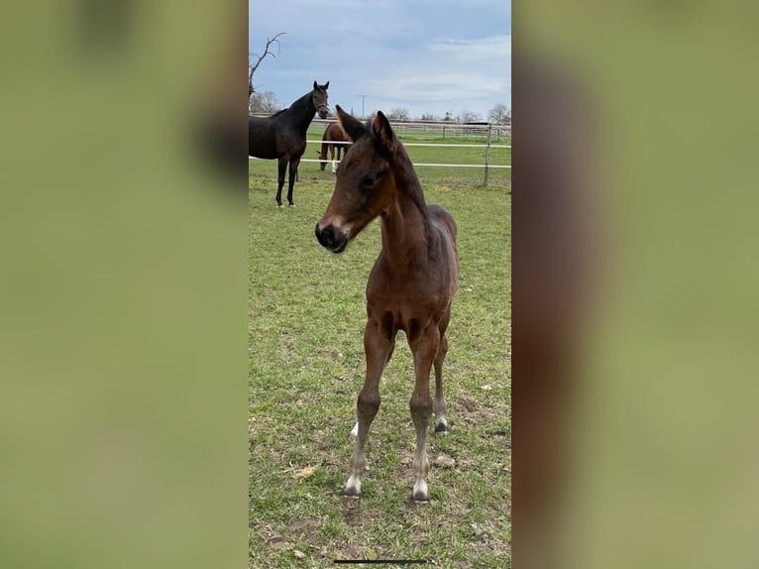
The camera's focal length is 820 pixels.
The real-world length of the dark bay horse located at (x=395, y=279) comes to approximately 4.0 ft.
The dark bay horse located at (x=395, y=279) sits 8.4 ft from the camera.
